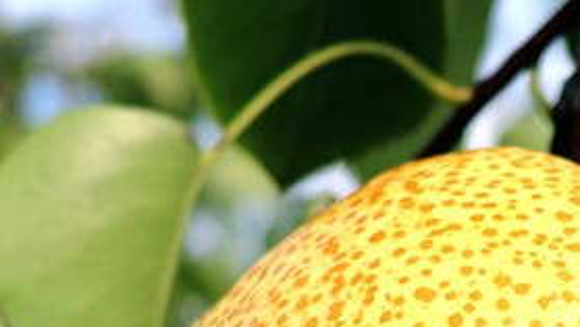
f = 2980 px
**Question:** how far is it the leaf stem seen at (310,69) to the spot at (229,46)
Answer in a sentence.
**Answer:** A string stretched from the leaf stem seen at (310,69) to the spot at (229,46) would measure 11 mm.

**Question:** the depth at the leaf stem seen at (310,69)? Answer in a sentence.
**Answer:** From the lens, the leaf stem seen at (310,69) is about 364 mm away.

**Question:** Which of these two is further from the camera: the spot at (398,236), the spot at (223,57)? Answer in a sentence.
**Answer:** In terms of distance to the camera, between the spot at (398,236) and the spot at (223,57) the larger belongs to the spot at (223,57).

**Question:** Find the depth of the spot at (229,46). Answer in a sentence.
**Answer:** The spot at (229,46) lies at roughly 361 mm from the camera.

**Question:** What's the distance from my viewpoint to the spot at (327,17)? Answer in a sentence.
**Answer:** The z-distance from the camera to the spot at (327,17) is 366 mm.

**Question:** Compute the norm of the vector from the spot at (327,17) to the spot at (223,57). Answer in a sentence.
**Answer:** Measured in 3D, the distance from the spot at (327,17) to the spot at (223,57) is 15 mm.

